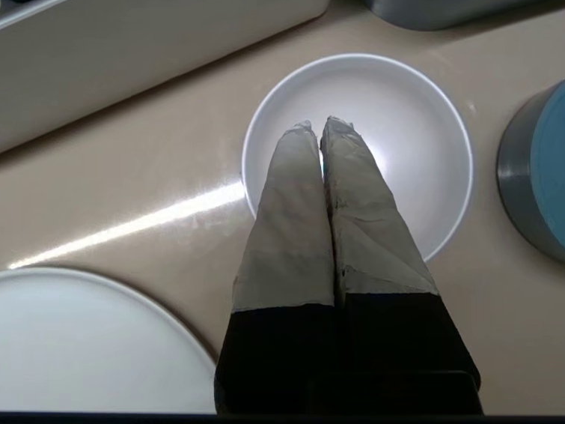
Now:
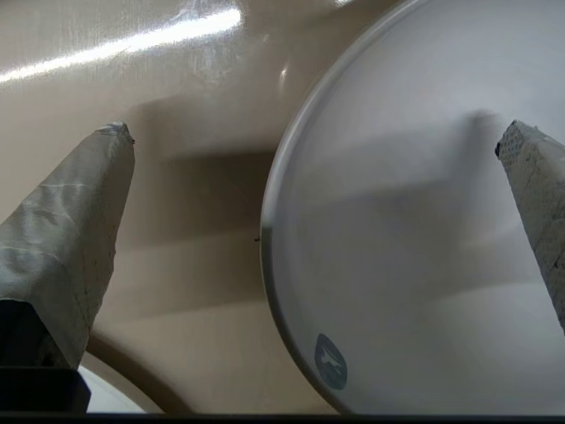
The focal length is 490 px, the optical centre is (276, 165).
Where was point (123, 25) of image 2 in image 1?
[178, 126]
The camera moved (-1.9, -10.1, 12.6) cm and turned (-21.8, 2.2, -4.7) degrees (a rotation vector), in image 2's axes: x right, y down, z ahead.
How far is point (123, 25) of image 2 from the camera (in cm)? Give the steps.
Same point in image 1: (178, 126)
Lens distortion: small
With the camera's turn undone = (178, 126) rotated by (21.8, -2.2, 4.7) degrees = (158, -89)
Disparity in y = -89 - 25 = -114 px
Pixels from centre = -89 - 165 = -254 px
Depth = (focal length * move down - pixels from centre * move ahead) / disparity = (490 * (-10.1) - (-254) * 12.6) / (-114) = (-4949 - (-3200.4)) / (-114) = -1748.6 / (-114) = 15.3 cm
